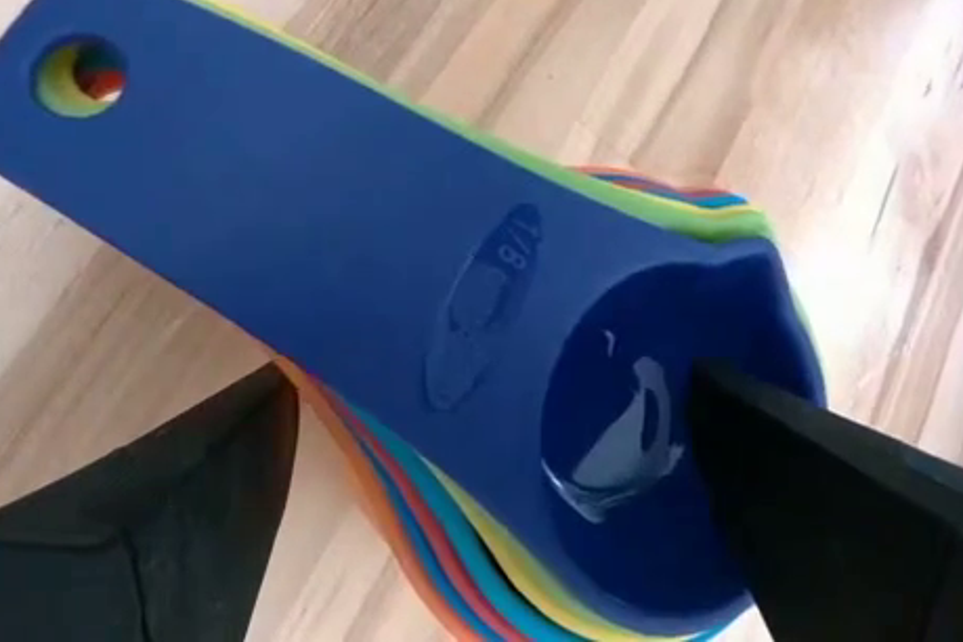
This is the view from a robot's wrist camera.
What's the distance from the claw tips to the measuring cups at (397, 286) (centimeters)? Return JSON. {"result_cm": 4}
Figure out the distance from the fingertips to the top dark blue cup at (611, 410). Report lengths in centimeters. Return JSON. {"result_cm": 2}
